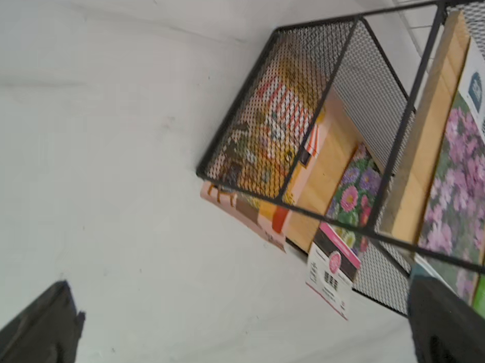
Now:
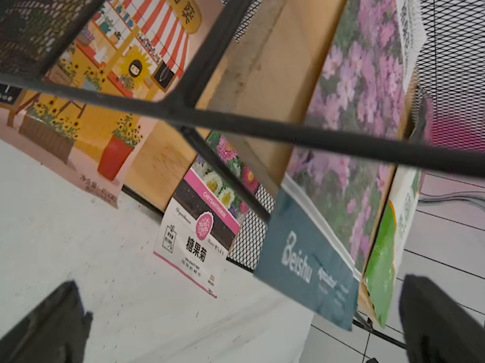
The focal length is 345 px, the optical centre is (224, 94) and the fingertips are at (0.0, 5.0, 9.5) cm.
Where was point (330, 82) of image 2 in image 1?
[435, 199]
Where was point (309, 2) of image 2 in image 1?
[420, 161]
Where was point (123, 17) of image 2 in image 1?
[282, 127]
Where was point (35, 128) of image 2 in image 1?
[241, 204]
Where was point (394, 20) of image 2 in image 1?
[476, 135]
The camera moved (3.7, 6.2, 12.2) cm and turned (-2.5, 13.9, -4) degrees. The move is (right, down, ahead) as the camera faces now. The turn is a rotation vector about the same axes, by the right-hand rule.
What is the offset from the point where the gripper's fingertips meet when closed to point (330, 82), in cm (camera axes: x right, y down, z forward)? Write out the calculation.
In image 1: (435, 199)
Lens distortion: small, but non-square pixels can throw off triangulation
Depth by eye ≈ 13.1 cm
Right of the camera = (x − centre x) × depth ÷ focal length = (330 − 224) × 13.1 ÷ 345 = 4.0 cm
Down from the camera = (y − centre y) × depth ÷ focal length = (82 − 94) × 13.1 ÷ 345 = -0.5 cm
Offset = (right, down, depth) − fingertips = (4.0, -0.5, 13.1) − (0.0, 5.0, 9.5) = (4.0, -5.5, 3.6) cm
Between the fingers? no
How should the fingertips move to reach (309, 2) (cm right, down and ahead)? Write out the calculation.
In image 1: (420, 161)
Lens distortion: small, but non-square pixels can throw off triangulation
Depth by eye ≈ 11.4 cm
Right of the camera ≈ 2.8 cm
Down from the camera ≈ -2.8 cm
Offset = (right, down, depth) − fingertips = (2.8, -2.8, 11.4) − (0.0, 5.0, 9.5) = (2.8, -7.8, 1.9) cm
Between the fingers? no
